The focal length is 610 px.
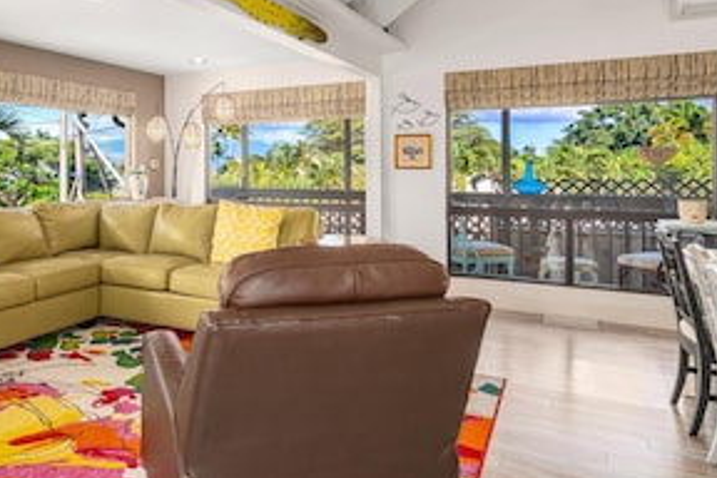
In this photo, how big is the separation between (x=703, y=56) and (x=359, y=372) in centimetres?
451

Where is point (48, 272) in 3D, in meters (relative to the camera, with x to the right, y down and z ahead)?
(-2.18, 0.24, 3.90)

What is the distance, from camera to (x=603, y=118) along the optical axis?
17.9 ft

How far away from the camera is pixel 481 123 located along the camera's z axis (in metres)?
5.72

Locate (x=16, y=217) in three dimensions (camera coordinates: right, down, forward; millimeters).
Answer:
(-2620, -157, 4174)

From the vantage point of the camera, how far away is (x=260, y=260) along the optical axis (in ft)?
5.00

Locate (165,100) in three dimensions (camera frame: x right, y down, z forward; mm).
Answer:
(-2313, -1645, 6752)

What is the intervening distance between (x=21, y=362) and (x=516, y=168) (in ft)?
14.0

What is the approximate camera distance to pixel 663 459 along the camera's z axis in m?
3.01

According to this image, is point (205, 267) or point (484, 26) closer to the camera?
point (205, 267)

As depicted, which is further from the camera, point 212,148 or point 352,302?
point 212,148

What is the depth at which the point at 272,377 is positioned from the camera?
146 centimetres

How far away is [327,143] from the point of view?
644 cm

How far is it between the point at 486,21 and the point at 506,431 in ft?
11.9

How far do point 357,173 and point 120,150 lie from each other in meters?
2.64

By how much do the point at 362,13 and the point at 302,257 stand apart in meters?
4.25

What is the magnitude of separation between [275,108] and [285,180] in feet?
2.64

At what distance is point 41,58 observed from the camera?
4.98 metres

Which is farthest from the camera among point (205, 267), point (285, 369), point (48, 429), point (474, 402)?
point (205, 267)

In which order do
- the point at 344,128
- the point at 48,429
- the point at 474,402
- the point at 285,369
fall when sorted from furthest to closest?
1. the point at 344,128
2. the point at 474,402
3. the point at 48,429
4. the point at 285,369

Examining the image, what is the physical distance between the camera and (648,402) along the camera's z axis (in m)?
3.71

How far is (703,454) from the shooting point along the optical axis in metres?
3.09
